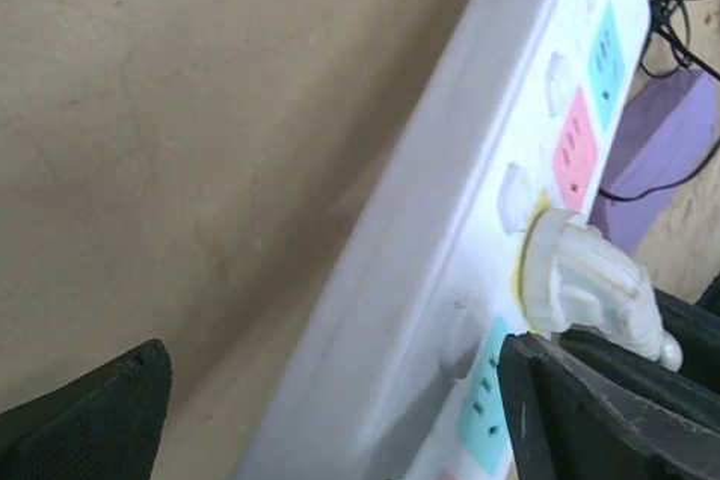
Prompt: In centimeters, what are the coordinates of the strip in a camera-aligned frame (x right, y down, z forward) whose origin is the gripper's fingertip point?
Response: 2.5, -1.9, -0.4

Prompt: Find x, y, z, in centimeters, such that the plug is at the fingertip point plus (x, y, z) along the camera axes x right, y down, z forward.
Response: 6.3, -1.1, 2.7

